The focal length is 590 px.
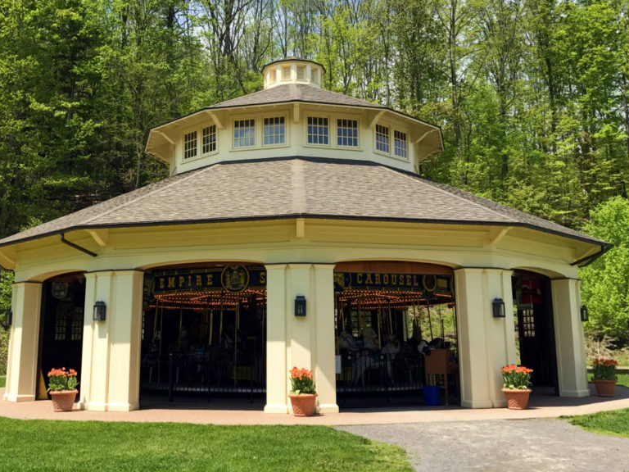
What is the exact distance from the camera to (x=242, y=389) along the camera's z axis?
16.0 meters

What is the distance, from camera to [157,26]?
4139 cm

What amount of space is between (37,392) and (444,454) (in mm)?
12209

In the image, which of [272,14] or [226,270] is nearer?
[226,270]

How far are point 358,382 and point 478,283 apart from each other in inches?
210

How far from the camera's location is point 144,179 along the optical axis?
1521 inches

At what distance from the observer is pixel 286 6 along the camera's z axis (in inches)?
1819

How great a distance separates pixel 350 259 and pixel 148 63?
27.5 meters

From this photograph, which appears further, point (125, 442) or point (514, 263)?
point (514, 263)

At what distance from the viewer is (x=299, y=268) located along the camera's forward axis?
1279cm

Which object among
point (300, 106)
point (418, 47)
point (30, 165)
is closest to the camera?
point (300, 106)

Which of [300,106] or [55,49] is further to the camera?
[55,49]

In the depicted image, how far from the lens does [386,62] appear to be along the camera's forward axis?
42.9 metres

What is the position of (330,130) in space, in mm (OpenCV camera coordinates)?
(474, -3149, 17658)

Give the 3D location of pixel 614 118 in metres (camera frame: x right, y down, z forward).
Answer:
(21.40, -8.38, 42.62)

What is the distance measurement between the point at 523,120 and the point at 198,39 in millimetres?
24961

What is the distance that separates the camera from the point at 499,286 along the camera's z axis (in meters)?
14.1

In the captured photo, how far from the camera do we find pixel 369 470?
728 cm

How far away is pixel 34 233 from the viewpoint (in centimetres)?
1524

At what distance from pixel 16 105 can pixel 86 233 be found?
23.8m

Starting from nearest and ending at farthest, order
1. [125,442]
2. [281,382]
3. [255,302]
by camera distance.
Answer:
[125,442]
[281,382]
[255,302]

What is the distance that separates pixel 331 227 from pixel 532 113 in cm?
3211

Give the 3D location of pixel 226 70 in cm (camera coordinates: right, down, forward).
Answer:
(-652, -1221, 4347)
